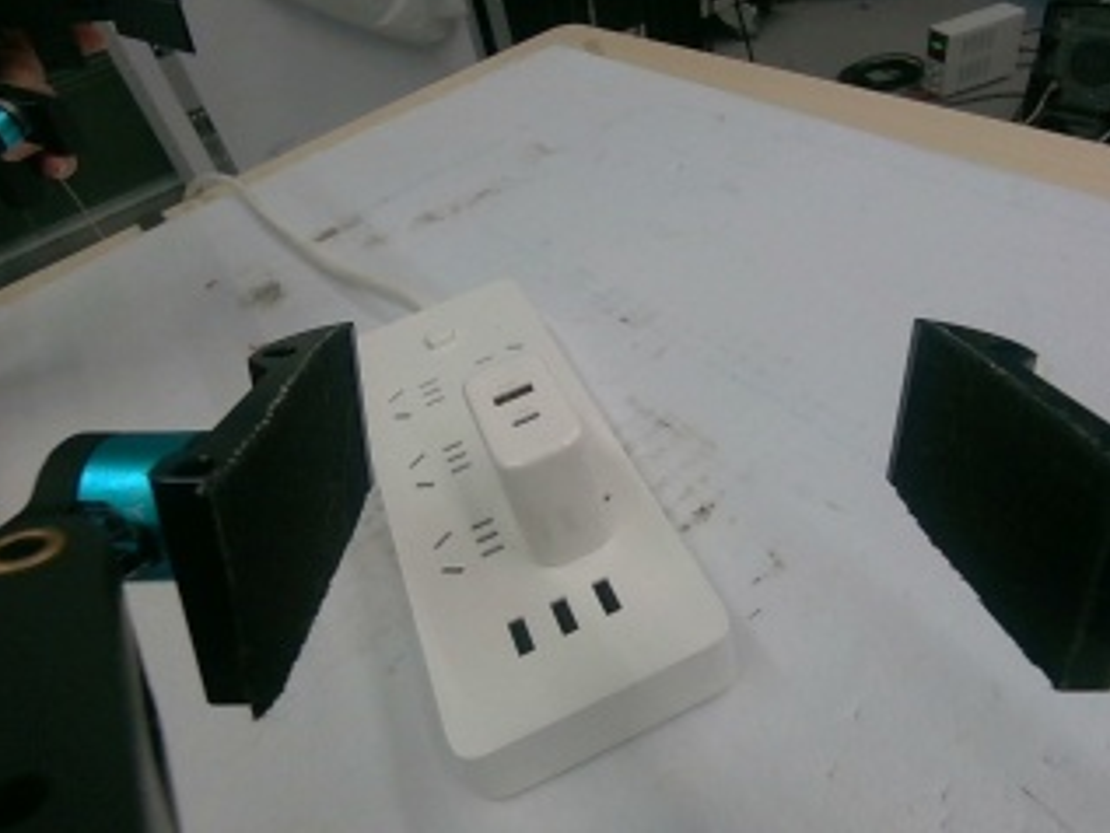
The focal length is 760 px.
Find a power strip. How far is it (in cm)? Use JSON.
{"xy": [572, 624], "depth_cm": 22.2}
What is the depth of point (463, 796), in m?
0.222
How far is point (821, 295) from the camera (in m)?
0.351
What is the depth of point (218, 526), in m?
0.071
